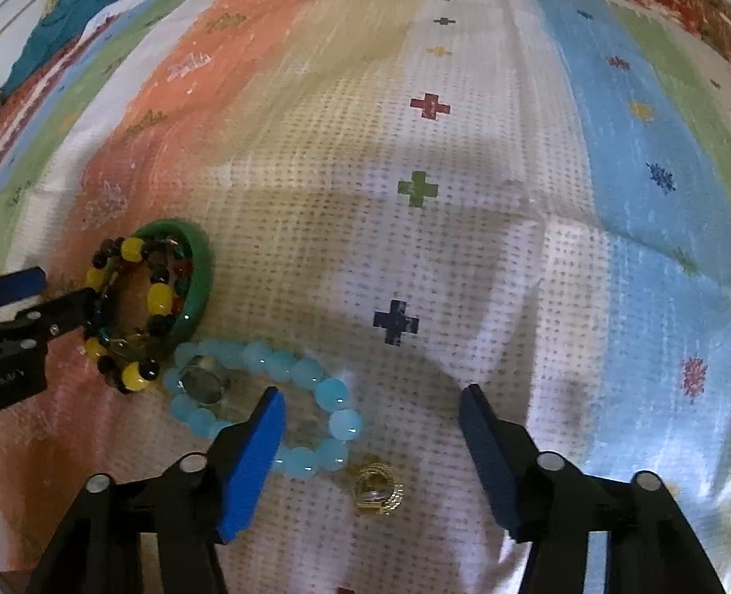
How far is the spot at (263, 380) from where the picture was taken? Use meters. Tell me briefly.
The distance from the camera to the spot at (263, 380) is 0.125 m.
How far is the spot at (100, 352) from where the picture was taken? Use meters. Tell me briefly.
The distance from the camera to the spot at (100, 352) is 0.135 m.
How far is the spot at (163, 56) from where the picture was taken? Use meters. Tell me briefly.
The distance from the camera to the spot at (163, 56) is 0.218 m.
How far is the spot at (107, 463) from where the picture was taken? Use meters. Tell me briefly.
The distance from the camera to the spot at (107, 463) is 0.119 m.
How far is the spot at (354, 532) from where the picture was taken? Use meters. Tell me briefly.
The distance from the camera to the spot at (354, 532) is 0.104 m.
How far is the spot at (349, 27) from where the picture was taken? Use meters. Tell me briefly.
The distance from the camera to the spot at (349, 27) is 0.198 m.
